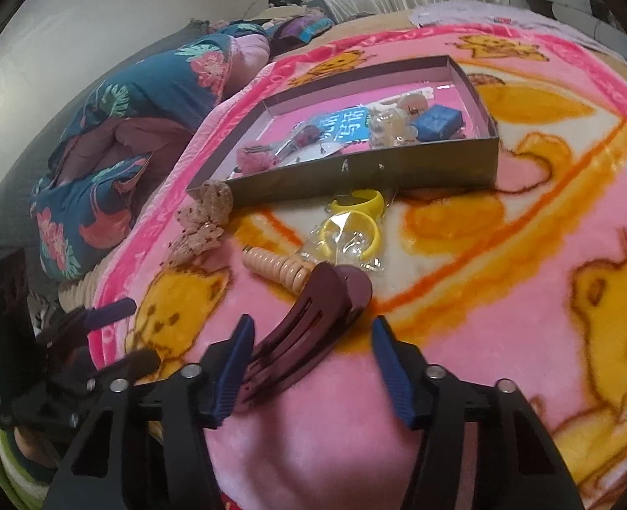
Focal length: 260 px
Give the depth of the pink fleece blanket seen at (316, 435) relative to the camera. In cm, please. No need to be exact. Depth: 11 cm.
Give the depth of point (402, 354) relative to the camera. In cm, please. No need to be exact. Depth: 9 cm.
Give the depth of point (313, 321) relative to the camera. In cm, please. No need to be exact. Depth: 12 cm.
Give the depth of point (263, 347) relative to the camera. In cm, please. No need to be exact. Depth: 14 cm.
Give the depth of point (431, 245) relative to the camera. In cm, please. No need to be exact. Depth: 14 cm.
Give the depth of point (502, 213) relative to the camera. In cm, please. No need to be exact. Depth: 13 cm.
